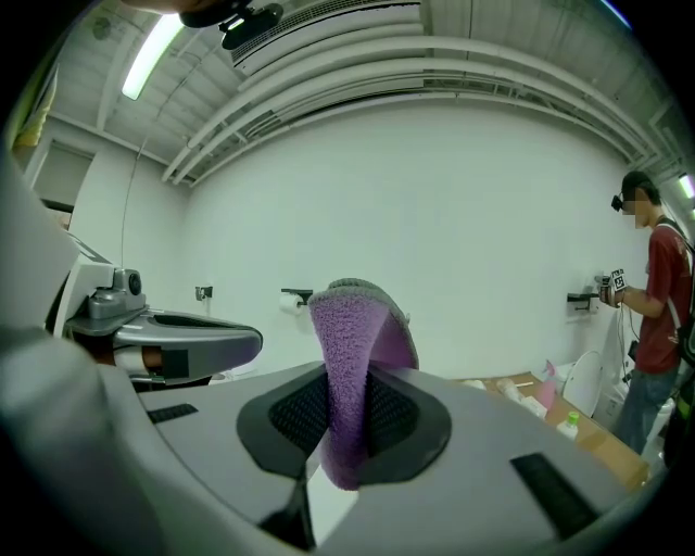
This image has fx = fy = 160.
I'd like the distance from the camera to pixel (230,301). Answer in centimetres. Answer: Its depth is about 118.9 centimetres.
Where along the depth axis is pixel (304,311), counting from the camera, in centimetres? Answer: About 96.7 centimetres from the camera.
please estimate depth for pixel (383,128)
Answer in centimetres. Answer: It's roughly 90.5 centimetres from the lens.
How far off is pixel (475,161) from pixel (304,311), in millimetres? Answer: Straight line: 1397 millimetres.
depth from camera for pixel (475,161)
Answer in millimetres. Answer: Somewhere near 718 millimetres.
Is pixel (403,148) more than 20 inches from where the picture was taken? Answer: yes
